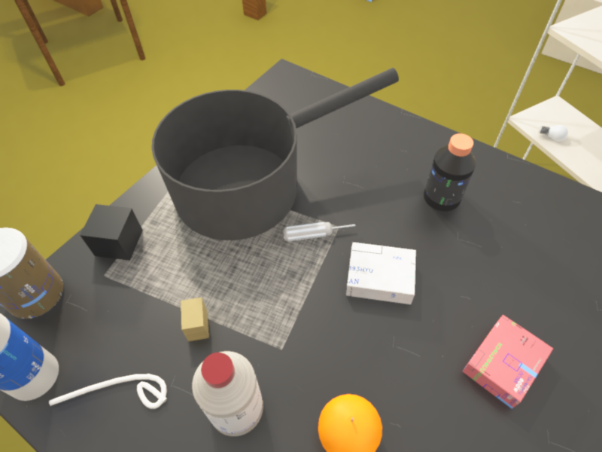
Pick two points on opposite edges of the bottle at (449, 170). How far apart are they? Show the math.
Actual span ≈ 5.6 cm
Edges: (432, 164), (469, 179)
Apparent span = √((469 - 432)² + (179 - 164)²) = 40 px
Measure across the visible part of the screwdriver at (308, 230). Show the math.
Actual span ≈ 10.5 cm
Edges: (283, 234), (354, 225)
Apparent span = √((354 - 283)² + (234 - 225)²) = 72 px
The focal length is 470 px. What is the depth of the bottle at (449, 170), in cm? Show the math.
Distance = focal length · actual span / apparent span = 470 · 5.6 / 40 = 65.8 cm
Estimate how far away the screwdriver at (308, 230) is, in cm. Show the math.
Distance = focal length · actual span / apparent span = 470 · 10.5 / 72 = 68.5 cm
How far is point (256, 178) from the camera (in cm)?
74.9
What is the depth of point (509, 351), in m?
0.55
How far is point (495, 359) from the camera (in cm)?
54.7
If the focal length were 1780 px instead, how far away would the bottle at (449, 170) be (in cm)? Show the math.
Distance = focal length · actual span / apparent span = 1780 · 5.6 / 40 = 249.2 cm
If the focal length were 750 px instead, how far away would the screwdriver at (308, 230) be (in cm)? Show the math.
Distance = focal length · actual span / apparent span = 750 · 10.5 / 72 = 109.4 cm
